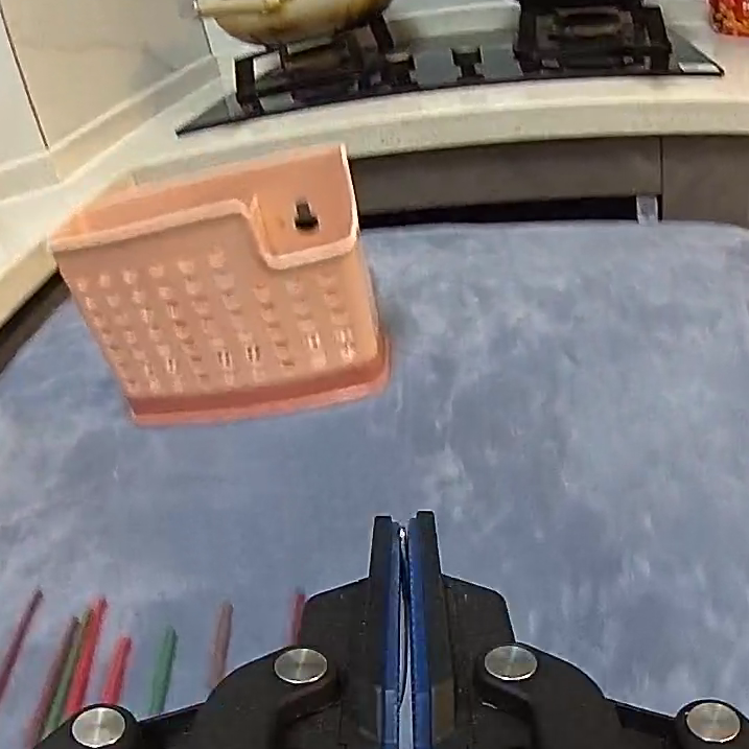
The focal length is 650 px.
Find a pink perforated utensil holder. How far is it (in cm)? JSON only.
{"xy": [224, 290], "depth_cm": 35.9}
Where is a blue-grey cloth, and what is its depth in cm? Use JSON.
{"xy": [641, 436], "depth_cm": 34.3}
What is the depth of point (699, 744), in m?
0.061
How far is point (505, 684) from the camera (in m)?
0.074
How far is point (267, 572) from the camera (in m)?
0.316
